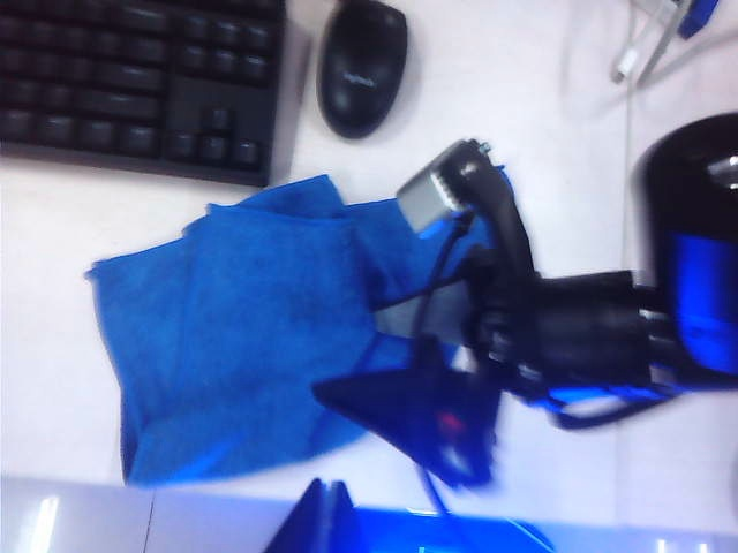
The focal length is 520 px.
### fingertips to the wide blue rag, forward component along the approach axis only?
Only counting the approach direction, the wide blue rag is forward of the fingertip plane by 20.2 cm.

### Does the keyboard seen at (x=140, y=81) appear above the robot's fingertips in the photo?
Yes.

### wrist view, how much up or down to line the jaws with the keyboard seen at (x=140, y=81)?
On the wrist cam picture, the keyboard is away from where the fingers aim, vertically, by 2.7 cm up.

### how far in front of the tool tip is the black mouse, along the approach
For the fingertips to be even with the black mouse, the arm must advance 32.8 cm.

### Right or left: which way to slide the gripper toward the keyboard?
Measured against the claw, the keyboard lies left.

